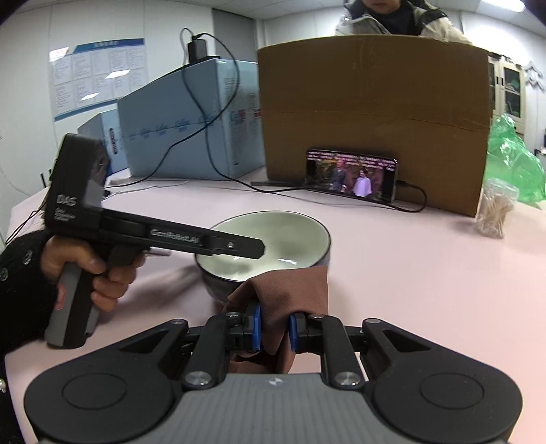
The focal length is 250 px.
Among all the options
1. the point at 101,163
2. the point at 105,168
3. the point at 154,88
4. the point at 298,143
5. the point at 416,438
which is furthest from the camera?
the point at 154,88

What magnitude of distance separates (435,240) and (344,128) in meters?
0.23

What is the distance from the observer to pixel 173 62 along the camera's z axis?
2365 millimetres

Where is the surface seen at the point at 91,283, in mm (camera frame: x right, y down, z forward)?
(-152, 34, 171)

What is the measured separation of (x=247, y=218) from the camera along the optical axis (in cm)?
25.5

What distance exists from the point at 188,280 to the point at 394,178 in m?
0.33

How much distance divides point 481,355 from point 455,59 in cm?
38.4

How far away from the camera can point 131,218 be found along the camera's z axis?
0.480 ft

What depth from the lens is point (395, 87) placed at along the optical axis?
0.31 metres

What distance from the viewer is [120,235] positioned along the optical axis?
0.15 meters

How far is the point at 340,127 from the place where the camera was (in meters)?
0.39

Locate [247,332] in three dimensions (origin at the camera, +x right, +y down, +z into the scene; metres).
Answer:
(-0.010, 0.034, 0.093)

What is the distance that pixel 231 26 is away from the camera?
2880 mm

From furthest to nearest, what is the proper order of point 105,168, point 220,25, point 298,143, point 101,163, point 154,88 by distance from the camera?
point 220,25, point 154,88, point 298,143, point 105,168, point 101,163

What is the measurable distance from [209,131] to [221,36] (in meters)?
3.69

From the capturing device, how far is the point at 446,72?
247 mm

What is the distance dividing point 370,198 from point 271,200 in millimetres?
166

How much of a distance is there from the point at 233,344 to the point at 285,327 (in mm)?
31

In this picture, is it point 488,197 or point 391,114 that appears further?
point 391,114

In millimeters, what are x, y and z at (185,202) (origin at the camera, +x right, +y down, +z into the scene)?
(-169, -76, 460)

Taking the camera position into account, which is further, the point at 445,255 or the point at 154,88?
the point at 154,88

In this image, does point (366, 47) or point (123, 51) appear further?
point (123, 51)

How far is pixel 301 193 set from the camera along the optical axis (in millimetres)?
446
